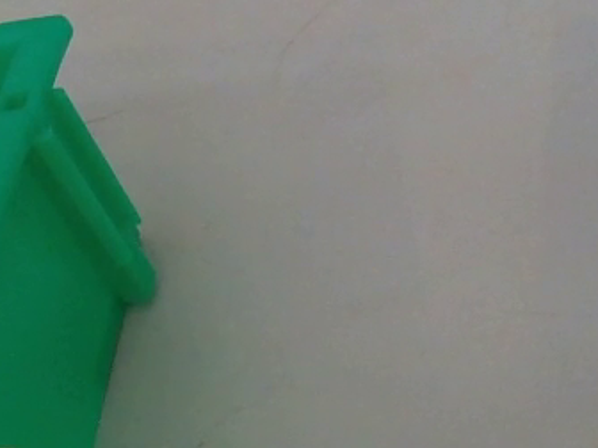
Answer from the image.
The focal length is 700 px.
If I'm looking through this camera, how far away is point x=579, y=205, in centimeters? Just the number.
20.8
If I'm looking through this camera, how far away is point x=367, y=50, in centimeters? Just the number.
28.0
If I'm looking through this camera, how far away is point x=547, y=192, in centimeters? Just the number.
21.4
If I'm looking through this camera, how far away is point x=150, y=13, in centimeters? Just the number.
33.4
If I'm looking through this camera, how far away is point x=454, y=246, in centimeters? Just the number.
20.8
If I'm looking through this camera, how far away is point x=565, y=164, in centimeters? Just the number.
21.9
